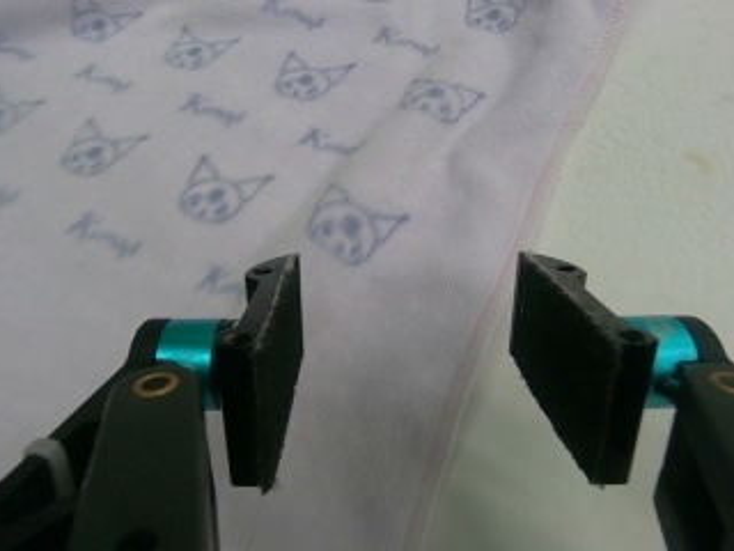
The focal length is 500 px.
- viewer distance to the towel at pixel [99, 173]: 17.5 centimetres
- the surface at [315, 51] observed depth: 20.0 centimetres
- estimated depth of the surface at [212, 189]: 16.7 centimetres
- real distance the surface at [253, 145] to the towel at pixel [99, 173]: 5.6 centimetres
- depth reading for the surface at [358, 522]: 11.4 centimetres
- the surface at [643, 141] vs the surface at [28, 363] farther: the surface at [643, 141]
